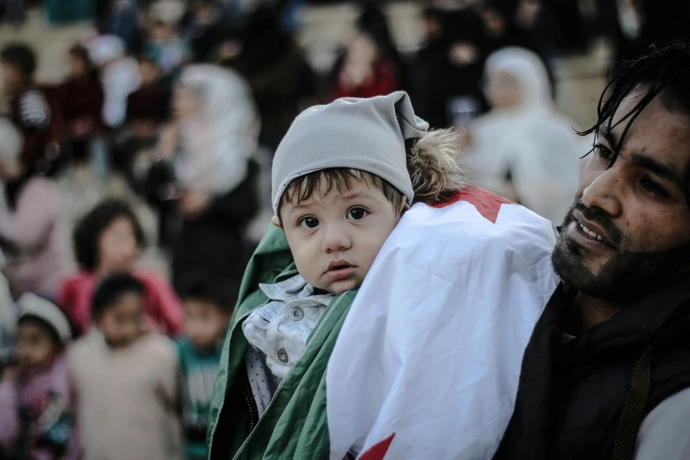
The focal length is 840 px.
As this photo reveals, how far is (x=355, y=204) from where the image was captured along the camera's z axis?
2066 millimetres

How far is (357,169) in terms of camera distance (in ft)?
6.75

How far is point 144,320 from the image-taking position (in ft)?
14.3

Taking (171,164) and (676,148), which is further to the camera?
(171,164)

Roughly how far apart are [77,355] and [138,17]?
28.6 ft

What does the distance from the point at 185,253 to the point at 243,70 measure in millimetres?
2892

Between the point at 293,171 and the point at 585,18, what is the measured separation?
8.42m

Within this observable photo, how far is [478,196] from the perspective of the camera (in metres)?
2.11

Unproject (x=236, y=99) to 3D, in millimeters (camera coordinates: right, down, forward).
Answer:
(-906, -1094, 7062)

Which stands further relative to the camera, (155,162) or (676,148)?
(155,162)

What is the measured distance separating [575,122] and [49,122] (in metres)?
5.36

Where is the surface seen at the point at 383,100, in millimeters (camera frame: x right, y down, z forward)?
(98, -330, 2143)

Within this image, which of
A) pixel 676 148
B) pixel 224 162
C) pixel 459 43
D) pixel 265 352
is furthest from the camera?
pixel 459 43

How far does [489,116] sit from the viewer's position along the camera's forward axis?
6.76 metres

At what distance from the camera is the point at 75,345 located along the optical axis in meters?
4.36

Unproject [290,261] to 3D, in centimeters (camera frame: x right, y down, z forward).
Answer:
(-15, 9, 239)

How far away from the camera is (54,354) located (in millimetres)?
4340

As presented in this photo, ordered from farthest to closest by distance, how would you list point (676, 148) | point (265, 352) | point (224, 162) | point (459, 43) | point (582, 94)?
point (582, 94)
point (459, 43)
point (224, 162)
point (265, 352)
point (676, 148)

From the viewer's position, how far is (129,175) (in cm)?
885

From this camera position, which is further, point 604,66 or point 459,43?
point 604,66

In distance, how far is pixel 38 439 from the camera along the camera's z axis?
408 cm

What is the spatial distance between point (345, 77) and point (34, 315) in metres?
4.03

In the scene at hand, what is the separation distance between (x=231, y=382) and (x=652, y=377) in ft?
3.43
